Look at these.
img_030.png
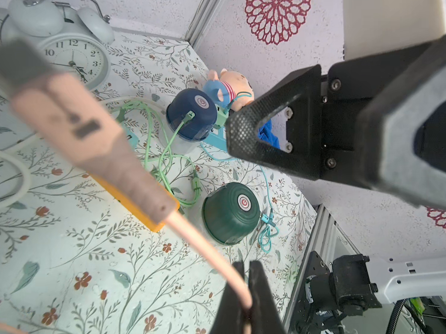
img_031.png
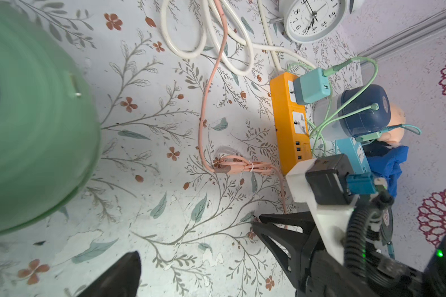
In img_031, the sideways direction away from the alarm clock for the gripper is left.
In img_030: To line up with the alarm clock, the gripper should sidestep left.
